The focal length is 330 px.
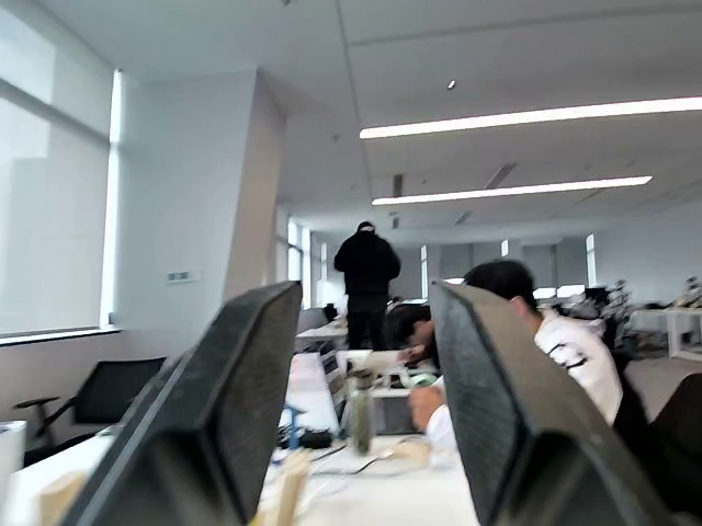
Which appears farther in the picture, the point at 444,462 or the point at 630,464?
the point at 444,462

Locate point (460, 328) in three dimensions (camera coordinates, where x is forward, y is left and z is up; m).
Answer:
(0.077, -0.024, -0.012)

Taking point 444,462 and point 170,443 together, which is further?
point 444,462

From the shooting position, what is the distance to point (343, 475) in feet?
2.232

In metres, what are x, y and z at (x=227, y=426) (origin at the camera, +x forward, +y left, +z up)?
(0.059, 0.023, -0.026)

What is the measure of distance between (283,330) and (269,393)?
16mm

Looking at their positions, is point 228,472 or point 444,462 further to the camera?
point 444,462

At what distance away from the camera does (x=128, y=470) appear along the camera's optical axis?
47 millimetres

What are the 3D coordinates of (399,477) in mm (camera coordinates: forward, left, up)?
(664, -83, -397)

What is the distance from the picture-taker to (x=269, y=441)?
2.94 inches

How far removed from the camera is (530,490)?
55 millimetres

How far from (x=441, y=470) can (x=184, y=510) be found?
0.747 m

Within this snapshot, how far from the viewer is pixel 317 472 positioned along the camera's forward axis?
69.5 centimetres

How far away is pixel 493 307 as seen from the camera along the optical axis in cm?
7.4

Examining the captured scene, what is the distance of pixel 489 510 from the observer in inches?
2.44

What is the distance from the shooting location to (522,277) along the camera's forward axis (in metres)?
0.931

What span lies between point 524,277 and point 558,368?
3.192 ft

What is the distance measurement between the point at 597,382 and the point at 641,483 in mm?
871

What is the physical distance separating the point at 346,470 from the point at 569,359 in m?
0.560

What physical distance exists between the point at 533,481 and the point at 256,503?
0.053 metres

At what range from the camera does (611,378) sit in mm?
767
